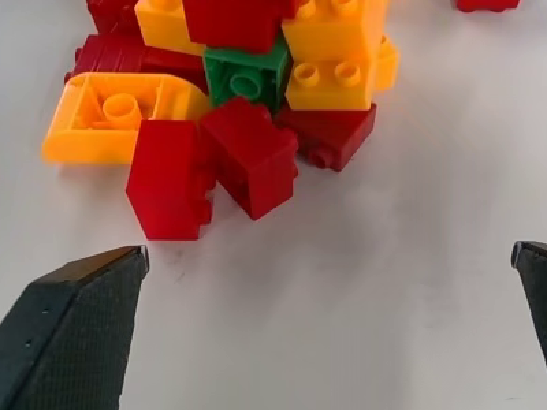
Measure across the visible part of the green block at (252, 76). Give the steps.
Actual size ≈ 2.8 cm
Edge pixels: (208, 84), (289, 70)
Apparent size = sqrt((289 - 208)^2 + (84 - 70)^2) = 82 px
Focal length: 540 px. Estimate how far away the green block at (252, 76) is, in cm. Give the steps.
Distance = focal length * actual size / apparent size = 540 * 2.8 / 82 = 18.4 cm
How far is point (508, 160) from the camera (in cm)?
20.8
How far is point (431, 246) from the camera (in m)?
0.188
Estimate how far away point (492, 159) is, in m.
0.208
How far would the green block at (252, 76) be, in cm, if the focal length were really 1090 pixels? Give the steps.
Distance = focal length * actual size / apparent size = 1090 * 2.8 / 82 = 37.2 cm
